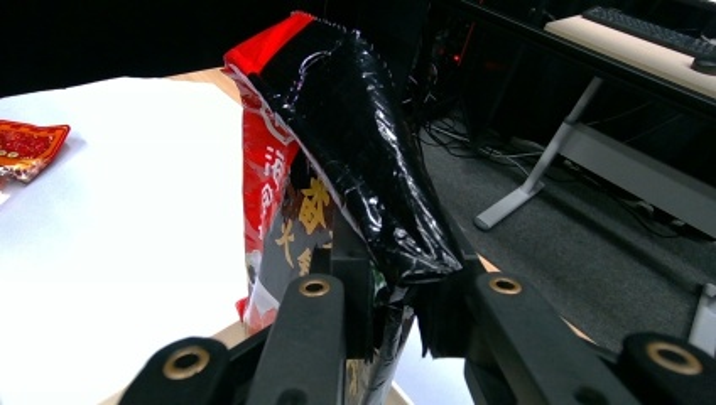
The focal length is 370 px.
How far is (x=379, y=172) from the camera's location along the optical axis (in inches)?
3.33

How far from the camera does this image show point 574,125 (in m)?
1.423

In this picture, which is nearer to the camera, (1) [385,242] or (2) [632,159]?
(1) [385,242]

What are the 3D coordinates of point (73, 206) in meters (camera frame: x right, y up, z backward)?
(-0.283, -0.004, -0.363)

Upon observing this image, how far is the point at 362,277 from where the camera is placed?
0.254ft

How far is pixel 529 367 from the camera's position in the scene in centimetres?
5.2

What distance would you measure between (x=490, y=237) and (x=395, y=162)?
1465 mm

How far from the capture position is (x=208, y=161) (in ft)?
1.480

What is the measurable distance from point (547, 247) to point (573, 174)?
2.138ft

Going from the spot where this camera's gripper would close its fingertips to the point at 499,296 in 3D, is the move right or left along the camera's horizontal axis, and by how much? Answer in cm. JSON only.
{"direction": "right", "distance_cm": 1.7}

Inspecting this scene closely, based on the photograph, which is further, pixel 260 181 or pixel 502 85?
pixel 502 85

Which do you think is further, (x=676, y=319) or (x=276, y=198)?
(x=676, y=319)

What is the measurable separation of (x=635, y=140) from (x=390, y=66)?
113.1cm

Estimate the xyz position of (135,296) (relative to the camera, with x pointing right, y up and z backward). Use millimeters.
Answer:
(-187, -80, -309)

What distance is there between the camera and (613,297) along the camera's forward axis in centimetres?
133.7

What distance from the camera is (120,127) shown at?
464 millimetres

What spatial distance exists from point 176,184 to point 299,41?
339 mm

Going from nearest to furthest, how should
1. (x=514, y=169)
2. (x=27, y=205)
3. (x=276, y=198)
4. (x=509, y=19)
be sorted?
(x=276, y=198) → (x=27, y=205) → (x=509, y=19) → (x=514, y=169)

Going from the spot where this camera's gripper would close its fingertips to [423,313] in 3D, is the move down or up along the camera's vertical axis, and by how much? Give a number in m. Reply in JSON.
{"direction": "down", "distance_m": 0.018}

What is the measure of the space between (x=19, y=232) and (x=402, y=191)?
40.5 centimetres

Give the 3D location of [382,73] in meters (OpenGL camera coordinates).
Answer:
(0.007, 0.036, -0.103)

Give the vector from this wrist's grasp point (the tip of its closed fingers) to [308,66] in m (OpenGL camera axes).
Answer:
(-0.024, 0.049, -0.002)

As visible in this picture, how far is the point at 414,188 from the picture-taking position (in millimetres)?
81

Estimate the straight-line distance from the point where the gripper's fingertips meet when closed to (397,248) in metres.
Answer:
0.036

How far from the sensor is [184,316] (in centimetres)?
30.4

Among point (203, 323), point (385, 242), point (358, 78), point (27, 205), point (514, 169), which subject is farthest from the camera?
point (514, 169)

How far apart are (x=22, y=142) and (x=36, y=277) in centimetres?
18.7
